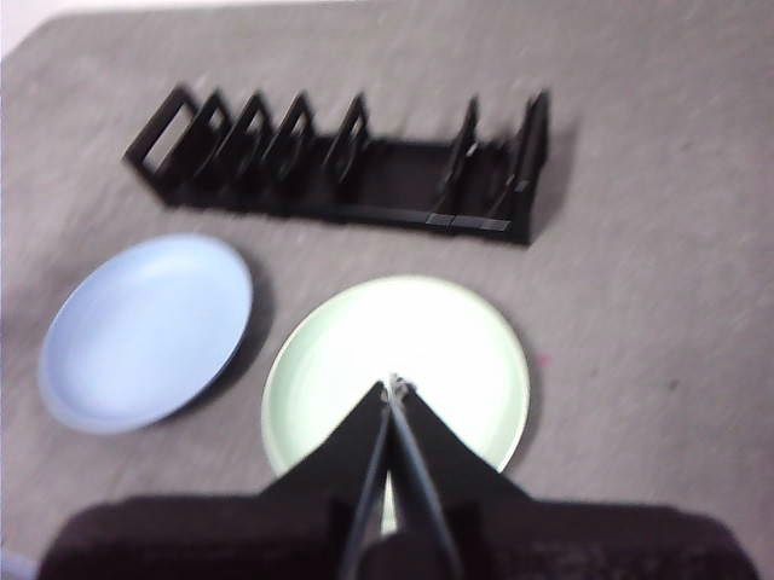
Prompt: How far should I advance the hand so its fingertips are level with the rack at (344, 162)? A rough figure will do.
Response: Roughly 45 cm

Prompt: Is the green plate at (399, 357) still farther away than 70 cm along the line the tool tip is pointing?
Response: No

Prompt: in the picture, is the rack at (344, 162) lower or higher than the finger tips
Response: Higher

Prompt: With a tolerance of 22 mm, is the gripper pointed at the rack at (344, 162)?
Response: No

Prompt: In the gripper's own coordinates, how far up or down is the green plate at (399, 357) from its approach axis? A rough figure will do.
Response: 14 cm down

